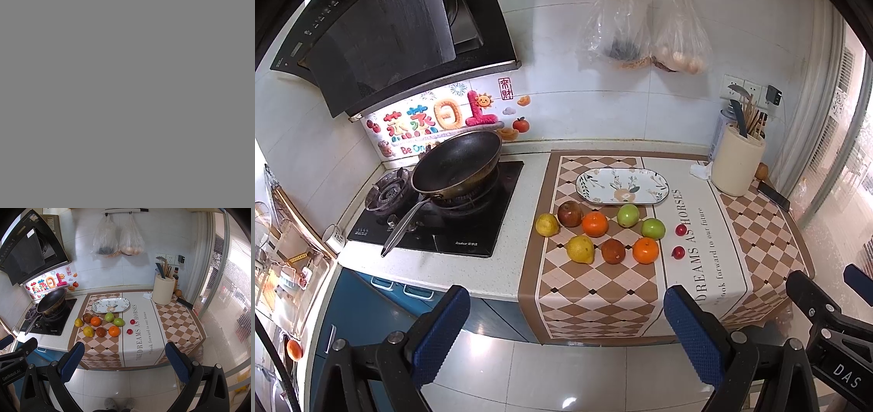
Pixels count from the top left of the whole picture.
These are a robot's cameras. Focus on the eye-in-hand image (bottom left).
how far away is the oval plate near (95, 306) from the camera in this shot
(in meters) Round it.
0.70

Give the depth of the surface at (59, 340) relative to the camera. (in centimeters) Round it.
52

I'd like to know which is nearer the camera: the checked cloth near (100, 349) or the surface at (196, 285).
checked cloth near (100, 349)

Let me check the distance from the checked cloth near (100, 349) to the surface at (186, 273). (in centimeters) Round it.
94

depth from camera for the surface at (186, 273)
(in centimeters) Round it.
71

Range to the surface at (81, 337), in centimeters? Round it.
53

